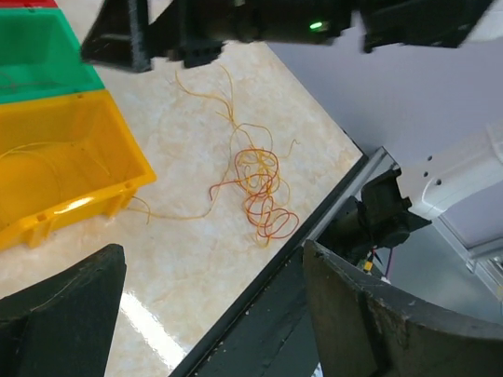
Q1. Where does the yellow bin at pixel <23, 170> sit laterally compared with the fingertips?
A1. 8.2in to the left

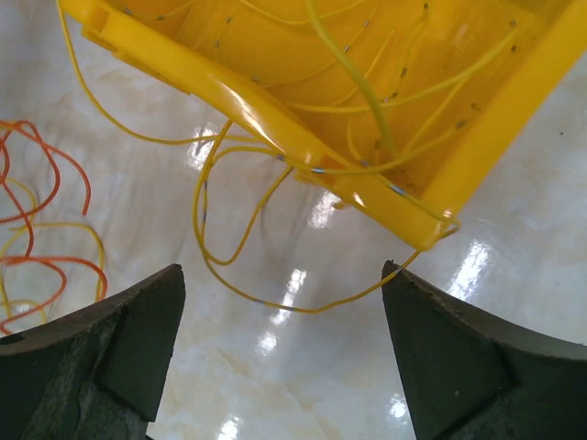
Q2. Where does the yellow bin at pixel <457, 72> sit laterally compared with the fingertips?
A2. 3.1in to the right

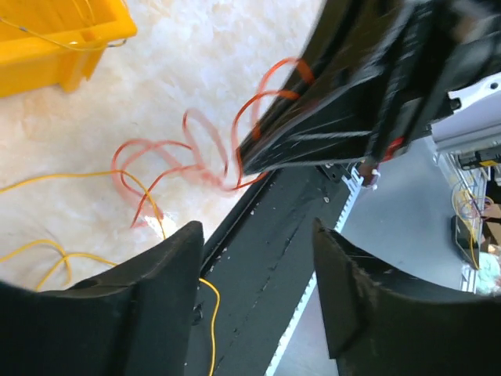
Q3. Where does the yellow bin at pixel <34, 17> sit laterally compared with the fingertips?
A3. 6.8in to the left

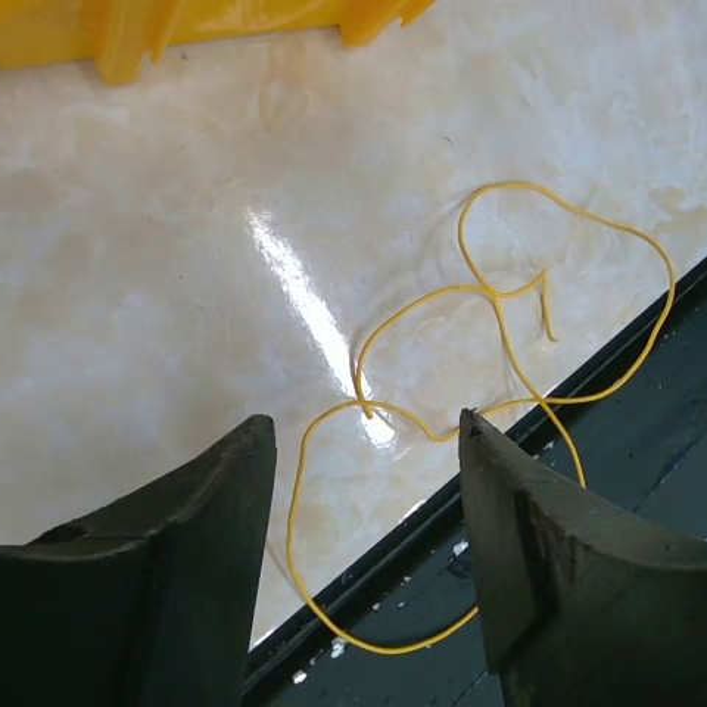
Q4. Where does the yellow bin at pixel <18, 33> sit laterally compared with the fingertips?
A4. 3.5in to the left

